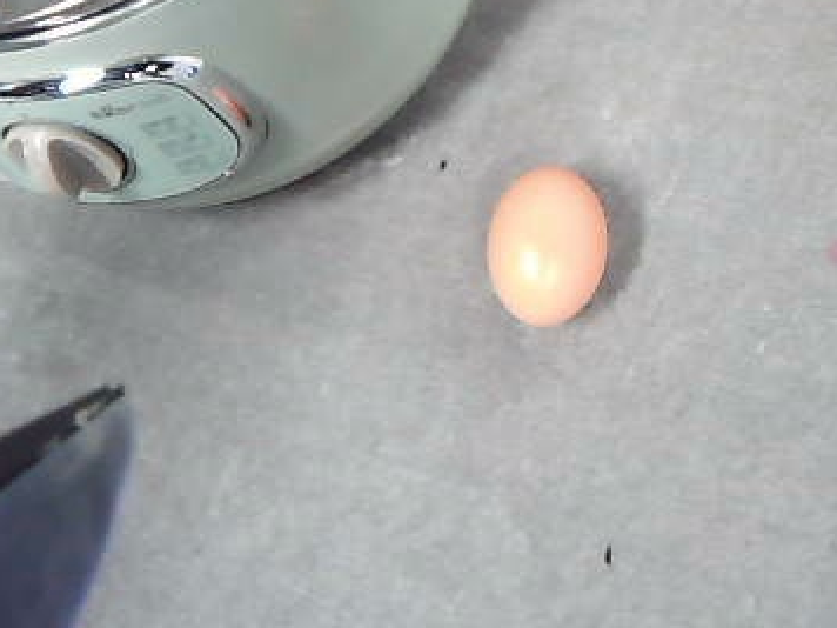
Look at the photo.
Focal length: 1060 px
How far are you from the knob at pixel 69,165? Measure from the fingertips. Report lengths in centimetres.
About 27.8 centimeters.
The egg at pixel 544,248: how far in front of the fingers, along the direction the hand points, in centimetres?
About 21.8 centimeters.
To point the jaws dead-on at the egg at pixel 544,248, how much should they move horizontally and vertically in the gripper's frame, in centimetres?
Right by 0.9 centimeters, down by 7.1 centimeters.
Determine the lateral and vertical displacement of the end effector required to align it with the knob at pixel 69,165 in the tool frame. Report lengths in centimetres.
Left by 15.2 centimeters, down by 4.4 centimeters.
